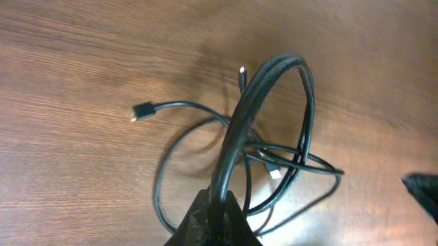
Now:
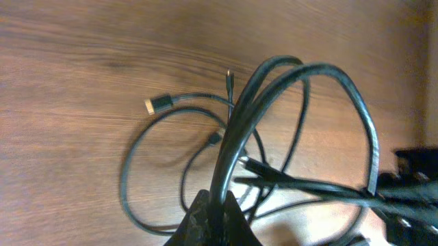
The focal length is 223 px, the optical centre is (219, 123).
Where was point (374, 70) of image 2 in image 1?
[419, 91]
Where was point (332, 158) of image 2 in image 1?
[367, 182]
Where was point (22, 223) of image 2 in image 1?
[69, 213]
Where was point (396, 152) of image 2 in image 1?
moved
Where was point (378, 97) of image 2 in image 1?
[423, 120]
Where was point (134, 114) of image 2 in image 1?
[174, 120]
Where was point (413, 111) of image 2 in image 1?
out of view
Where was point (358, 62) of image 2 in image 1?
[401, 82]
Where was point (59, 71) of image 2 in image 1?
[112, 76]
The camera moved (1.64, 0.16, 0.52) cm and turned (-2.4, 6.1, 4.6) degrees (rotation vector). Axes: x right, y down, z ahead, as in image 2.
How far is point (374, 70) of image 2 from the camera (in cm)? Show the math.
Same point in image 1: (419, 91)
Lens distortion: small
Without the rotation = (419, 91) rotated by (2.4, -6.1, -4.6) degrees = (378, 71)
Shift in x = 378 - 374 = 4 px, too small to triangulate
Depth ≈ 56.2 cm
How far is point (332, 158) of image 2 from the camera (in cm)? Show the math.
Same point in image 1: (367, 182)
Lens distortion: small
Without the rotation = (367, 182) rotated by (2.4, -6.1, -4.6) degrees = (337, 159)
Shift in x = 337 - 332 = 5 px, too small to triangulate
Depth ≈ 48.2 cm
